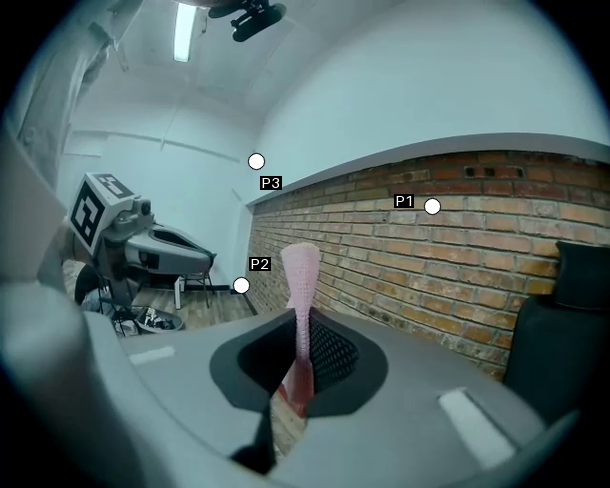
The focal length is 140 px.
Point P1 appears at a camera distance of 0.4 metres.
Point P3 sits 1.9 metres from the camera.
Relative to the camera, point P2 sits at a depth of 2.2 metres.
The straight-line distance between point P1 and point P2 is 2.5 metres.
